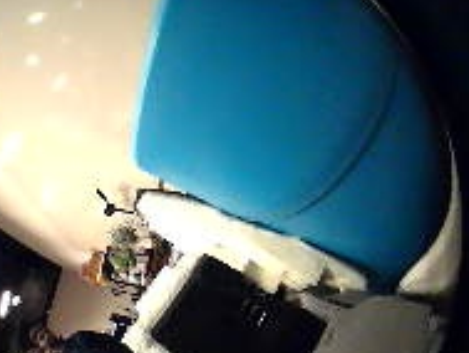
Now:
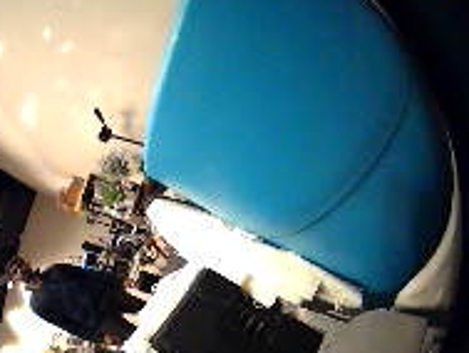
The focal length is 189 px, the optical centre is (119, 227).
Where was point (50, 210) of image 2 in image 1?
[75, 285]
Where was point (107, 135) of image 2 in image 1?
[111, 210]
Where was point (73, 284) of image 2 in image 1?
[96, 349]
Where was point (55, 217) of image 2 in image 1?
[82, 294]
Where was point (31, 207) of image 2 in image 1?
[56, 284]
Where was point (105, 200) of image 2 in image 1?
[120, 267]
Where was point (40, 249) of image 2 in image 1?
[69, 325]
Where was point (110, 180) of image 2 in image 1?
[121, 247]
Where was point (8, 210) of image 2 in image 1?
[35, 286]
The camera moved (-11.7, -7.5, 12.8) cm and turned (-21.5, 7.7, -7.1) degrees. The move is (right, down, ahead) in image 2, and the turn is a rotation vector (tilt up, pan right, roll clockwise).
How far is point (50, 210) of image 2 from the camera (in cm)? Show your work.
Match in image 1: (75, 285)
Lens distortion: small
Without the rotation = (75, 285) rotated by (21.5, -7.7, 7.1) degrees = (47, 206)
Parallax in y = 206 - 210 = -4 px, too small to triangulate
Estimated depth ≈ 591.4 cm
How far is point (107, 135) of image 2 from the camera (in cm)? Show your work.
Match in image 1: (111, 210)
Lens distortion: too large to triangulate
Estimated depth ≈ 114.3 cm
